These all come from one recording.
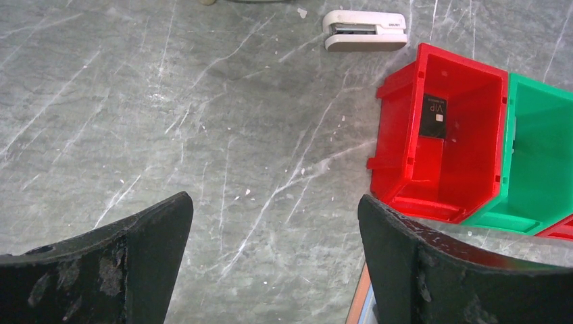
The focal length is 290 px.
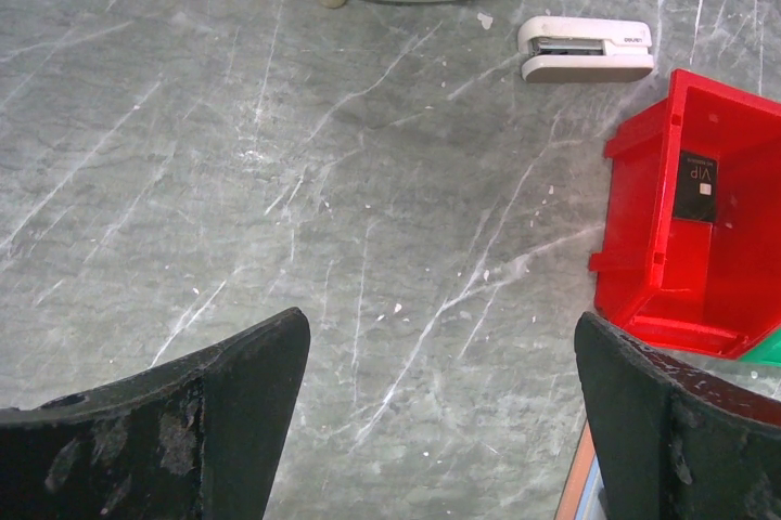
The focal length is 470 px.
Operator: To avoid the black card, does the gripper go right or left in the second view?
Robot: left
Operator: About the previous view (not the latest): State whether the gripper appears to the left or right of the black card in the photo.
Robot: left
